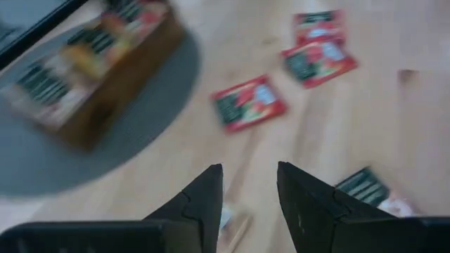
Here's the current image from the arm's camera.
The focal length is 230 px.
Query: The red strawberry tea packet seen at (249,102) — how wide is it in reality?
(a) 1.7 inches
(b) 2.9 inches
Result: b
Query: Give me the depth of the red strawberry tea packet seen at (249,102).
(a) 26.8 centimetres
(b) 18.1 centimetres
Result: a
